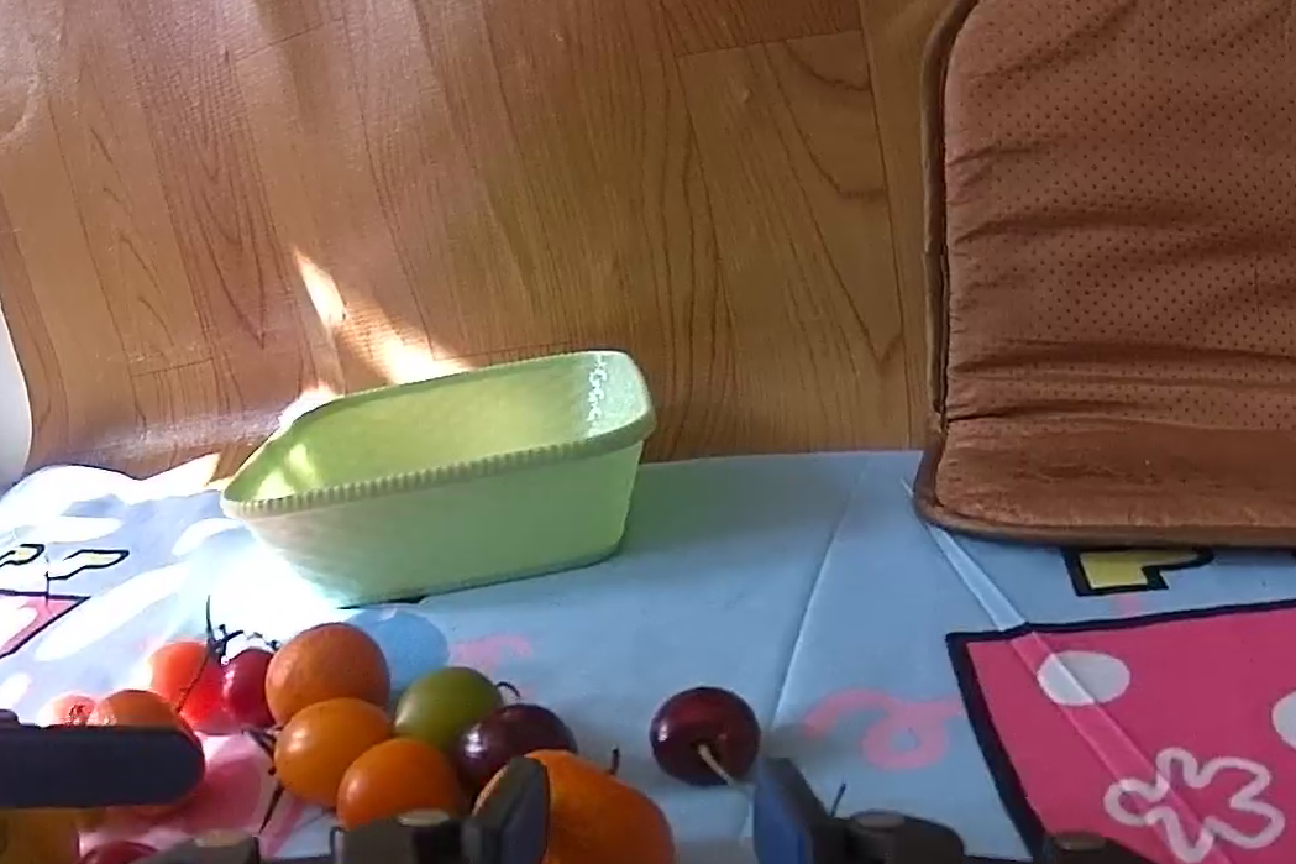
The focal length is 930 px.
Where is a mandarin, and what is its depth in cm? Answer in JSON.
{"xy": [607, 858], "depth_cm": 17.2}
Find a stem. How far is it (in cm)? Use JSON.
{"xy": [718, 769], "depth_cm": 21.7}
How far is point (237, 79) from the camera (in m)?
0.462
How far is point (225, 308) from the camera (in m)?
0.553
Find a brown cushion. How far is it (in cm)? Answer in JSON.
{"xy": [1249, 265], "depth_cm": 35.3}
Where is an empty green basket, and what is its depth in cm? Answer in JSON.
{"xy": [446, 499], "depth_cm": 32.4}
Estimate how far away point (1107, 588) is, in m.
0.273
